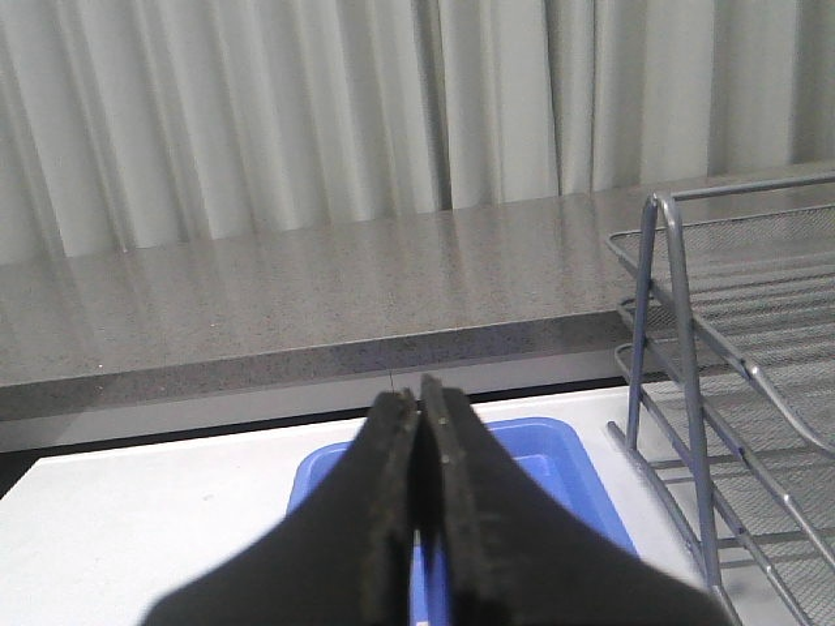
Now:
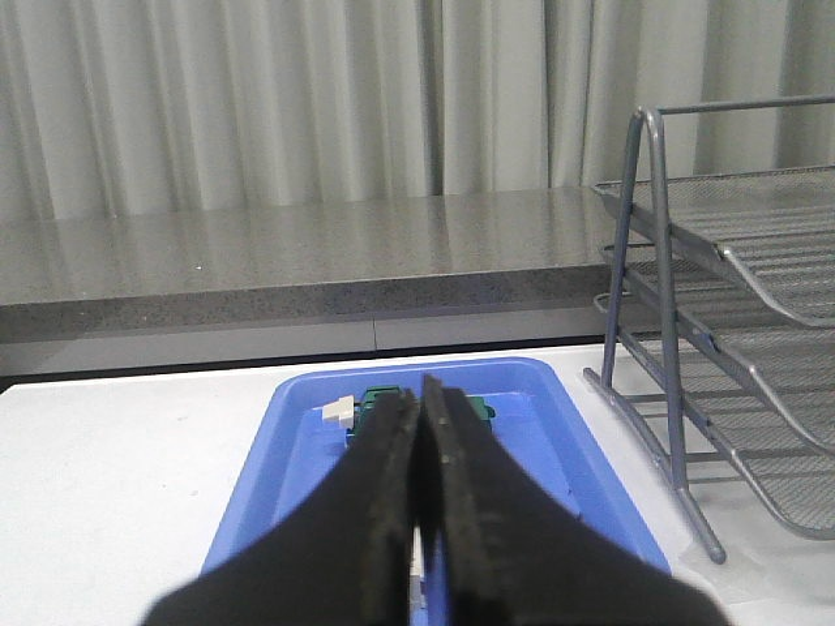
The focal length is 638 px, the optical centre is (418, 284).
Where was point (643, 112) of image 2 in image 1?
[658, 200]
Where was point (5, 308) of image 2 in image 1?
[24, 387]
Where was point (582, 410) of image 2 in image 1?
[607, 474]
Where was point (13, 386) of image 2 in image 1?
[38, 462]
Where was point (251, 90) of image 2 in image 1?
[251, 116]
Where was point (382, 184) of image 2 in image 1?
[390, 200]
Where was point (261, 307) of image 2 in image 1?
[277, 370]
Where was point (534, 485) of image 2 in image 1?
on the gripper
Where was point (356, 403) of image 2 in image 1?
hidden
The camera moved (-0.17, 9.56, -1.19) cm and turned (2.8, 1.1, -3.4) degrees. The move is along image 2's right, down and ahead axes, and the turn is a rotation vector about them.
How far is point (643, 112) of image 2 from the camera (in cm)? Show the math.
Match in image 1: (658, 200)
Lens distortion: small
Without the rotation = (658, 200) rotated by (-2.8, -1.1, 3.4) degrees = (647, 246)
Shift in y = 246 - 112 = 134 px
Pixels from centre = 246 - 284 = -38 px
Depth = (focal length * move down - pixels from centre * move ahead) / shift = (638 * 9.56 - (-38) * (-1.19)) / 134 = (6099.28 - 45.22) / 134 = 6054.06 / 134 = 45.2 cm
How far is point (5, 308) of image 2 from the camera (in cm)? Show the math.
Match in image 1: (24, 387)
Lens distortion: small
Without the rotation = (24, 387) rotated by (-2.8, -1.1, 3.4) degrees = (-3, 396)
Shift in y = 396 - 308 = 88 px
Pixels from centre = 396 - 284 = 112 px
Depth = (focal length * move down - pixels from centre * move ahead) / shift = (638 * 9.56 - 112 * (-1.19)) / 88 = (6099.28 - (-133.28)) / 88 = 6232.56 / 88 = 70.8 cm
